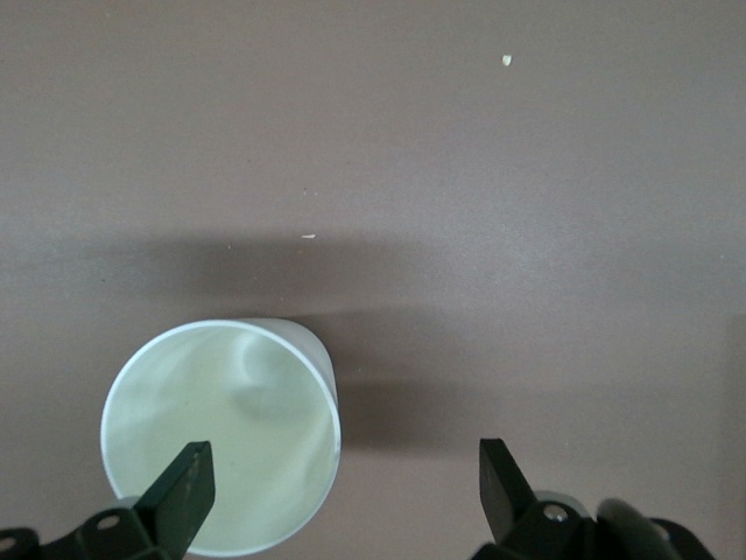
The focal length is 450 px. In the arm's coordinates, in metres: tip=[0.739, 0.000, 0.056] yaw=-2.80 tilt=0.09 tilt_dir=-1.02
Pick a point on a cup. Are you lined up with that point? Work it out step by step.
Cup: at (245, 385)
Going straight down, the gripper lands at: (346, 446)
Gap right in the picture: about -0.053 m
Gap up in the picture: about 0.008 m
Picture right, in the arm's axes = (cos(yaw), sin(yaw)) = (cos(-2.80), sin(-2.80)) = (-0.942, -0.335)
Picture up, in the arm's axes = (-sin(yaw), cos(yaw)) = (0.335, -0.942)
Move = gap right * picture right + gap up * picture up = -0.053 * (-0.942, -0.335) + 0.008 * (0.335, -0.942) = (0.053, 0.010) m
Target = tip + move = (0.739, 0.000) + (0.053, 0.010) = (0.792, 0.010) m
Distance to move = sqrt(0.053^2 + 0.010^2) = 0.054 m
Lined up (within 0.02 m)? 0.054 >= 0.02, so no
